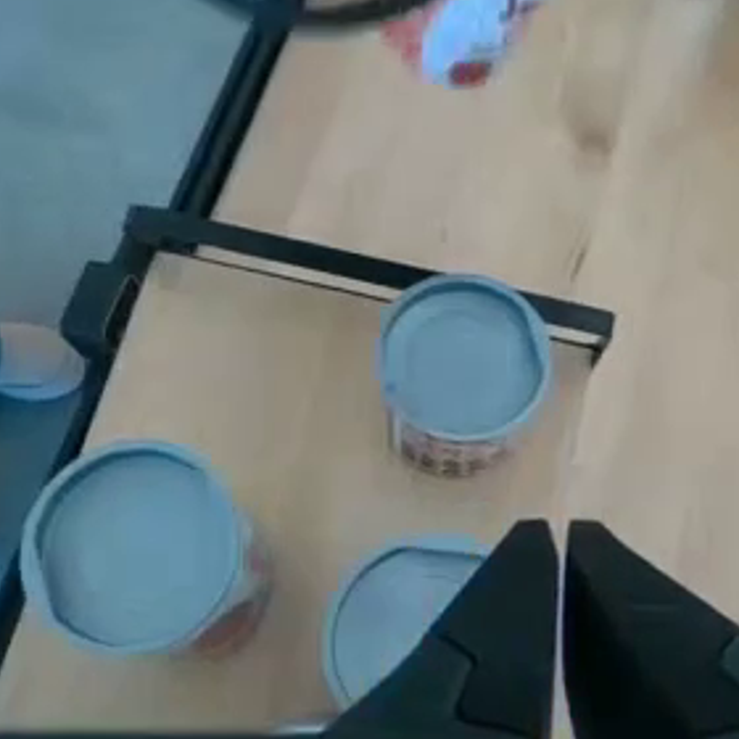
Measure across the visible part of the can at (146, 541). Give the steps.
Real size ≈ 6.5 cm
Endpoints: (143, 654), (149, 443)
Size in pixels = sqrt((149 - 143)^2 + (654 - 443)^2) = 211 px
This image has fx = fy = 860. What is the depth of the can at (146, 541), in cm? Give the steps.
Depth = focal length * real size / size in pixels = 860 * 6.5 / 211 = 26.5 cm
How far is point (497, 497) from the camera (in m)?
0.351
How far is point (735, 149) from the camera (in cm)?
58.5
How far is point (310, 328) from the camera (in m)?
0.368
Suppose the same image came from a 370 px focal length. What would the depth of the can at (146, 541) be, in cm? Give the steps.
Depth = focal length * real size / size in pixels = 370 * 6.5 / 211 = 11.4 cm
